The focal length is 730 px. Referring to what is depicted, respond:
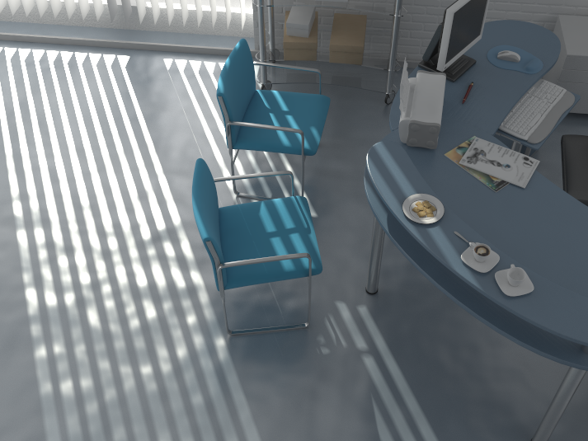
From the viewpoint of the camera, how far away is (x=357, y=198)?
4112 mm

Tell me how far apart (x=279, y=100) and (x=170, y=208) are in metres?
0.85

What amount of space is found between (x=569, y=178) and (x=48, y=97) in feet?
10.5

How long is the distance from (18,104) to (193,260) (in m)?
1.78

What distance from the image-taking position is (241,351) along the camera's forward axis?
3440 millimetres

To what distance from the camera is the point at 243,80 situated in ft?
12.9

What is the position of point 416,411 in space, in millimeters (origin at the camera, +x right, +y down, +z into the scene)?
(544, 846, 3224)

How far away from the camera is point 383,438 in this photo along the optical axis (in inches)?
124

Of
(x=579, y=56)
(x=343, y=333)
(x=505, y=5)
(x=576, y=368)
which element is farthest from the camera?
(x=505, y=5)

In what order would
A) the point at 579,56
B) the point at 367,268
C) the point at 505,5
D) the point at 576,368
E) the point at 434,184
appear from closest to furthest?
the point at 576,368 < the point at 434,184 < the point at 367,268 < the point at 579,56 < the point at 505,5

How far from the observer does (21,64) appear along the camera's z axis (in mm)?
4972

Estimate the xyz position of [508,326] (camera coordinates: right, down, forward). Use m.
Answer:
(0.77, 0.38, 2.62)

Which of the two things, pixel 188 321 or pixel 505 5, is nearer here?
pixel 188 321

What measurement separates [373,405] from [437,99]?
139 centimetres

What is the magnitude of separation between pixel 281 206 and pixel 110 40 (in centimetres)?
230

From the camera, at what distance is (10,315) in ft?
11.8

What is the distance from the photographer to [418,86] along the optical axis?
3329 mm

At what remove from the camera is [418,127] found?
3167 millimetres

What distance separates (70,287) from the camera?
3701 millimetres

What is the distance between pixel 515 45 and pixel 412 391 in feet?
6.11

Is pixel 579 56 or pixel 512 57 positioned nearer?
pixel 512 57

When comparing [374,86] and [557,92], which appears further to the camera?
[374,86]

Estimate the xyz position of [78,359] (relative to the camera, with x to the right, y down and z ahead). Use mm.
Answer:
(-1001, 649, 3417)
